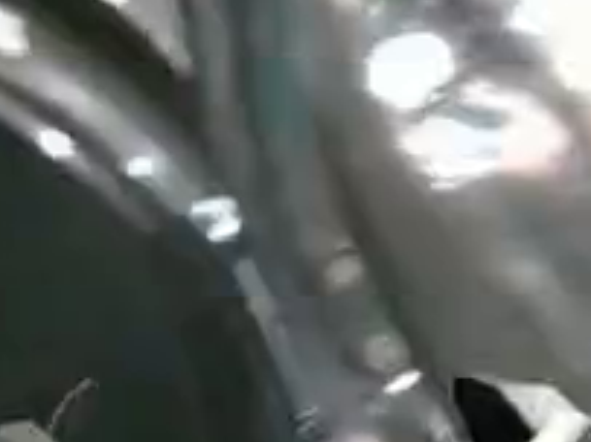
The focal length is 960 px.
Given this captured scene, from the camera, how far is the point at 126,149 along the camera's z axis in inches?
20.84

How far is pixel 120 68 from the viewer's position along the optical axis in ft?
1.775

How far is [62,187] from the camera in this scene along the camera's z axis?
0.498 m

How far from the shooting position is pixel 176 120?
1.829 ft

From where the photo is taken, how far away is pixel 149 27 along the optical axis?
22.06 inches

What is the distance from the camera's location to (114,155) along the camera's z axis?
524mm

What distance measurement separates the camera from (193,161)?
0.558 meters
